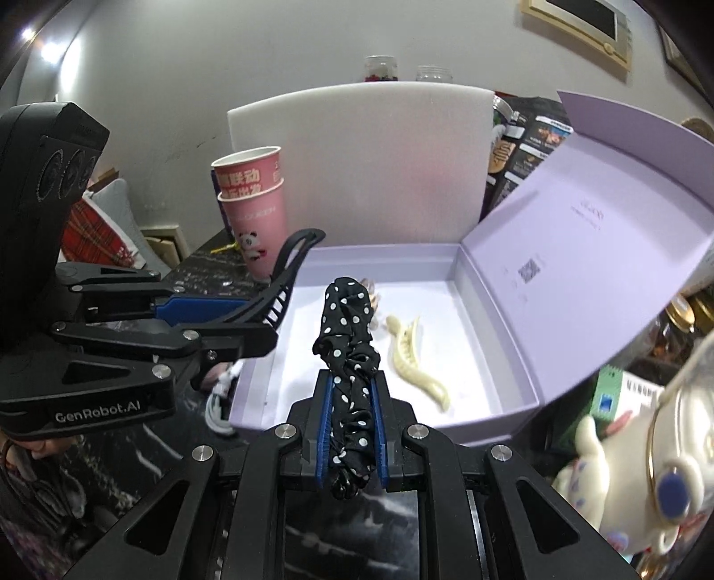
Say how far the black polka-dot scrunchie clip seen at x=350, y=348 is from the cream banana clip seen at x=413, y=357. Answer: 14.5 cm
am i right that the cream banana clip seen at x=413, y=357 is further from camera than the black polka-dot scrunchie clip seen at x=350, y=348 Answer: Yes
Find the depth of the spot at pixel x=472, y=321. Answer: 28.8 cm
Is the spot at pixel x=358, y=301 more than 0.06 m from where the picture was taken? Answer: Yes
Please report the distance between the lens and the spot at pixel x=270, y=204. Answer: 30.3 cm
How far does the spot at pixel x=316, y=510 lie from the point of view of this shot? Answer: 16.4 cm
